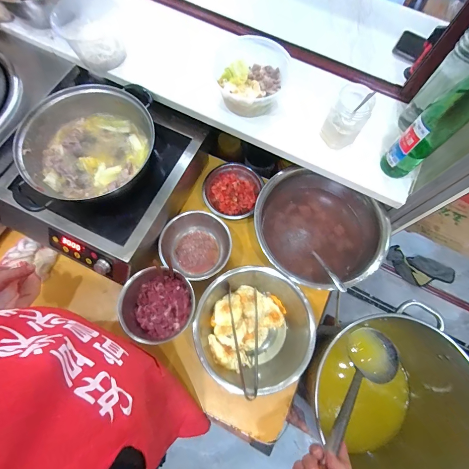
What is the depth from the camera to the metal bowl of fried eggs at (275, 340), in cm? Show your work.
Edge pixels: (254, 266), (254, 398)
True size across the view: about 29.7 cm
Size in pixels = 398 - 266 = 132 px
Focal length: about 280 px
Distance = focal length * true size / size in pixels = 280 * 29.7 / 132 = 63.0 cm
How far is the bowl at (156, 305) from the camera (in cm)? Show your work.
Edge pixels: (154, 266), (154, 345)
True size across the view: about 17.9 cm
Size in pixels = 345 - 266 = 79 px
Distance = focal length * true size / size in pixels = 280 * 17.9 / 79 = 63.4 cm
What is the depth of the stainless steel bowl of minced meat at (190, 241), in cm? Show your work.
Edge pixels: (158, 245), (232, 245)
True size across the view: about 18.6 cm
Size in pixels = 232 - 158 = 74 px
Distance = focal length * true size / size in pixels = 280 * 18.6 / 74 = 70.4 cm
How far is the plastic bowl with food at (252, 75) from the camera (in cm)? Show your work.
Edge pixels: (251, 35), (251, 117)
True size across the view: about 17.8 cm
Size in pixels = 117 - 35 = 82 px
Distance = focal length * true size / size in pixels = 280 * 17.8 / 82 = 60.8 cm
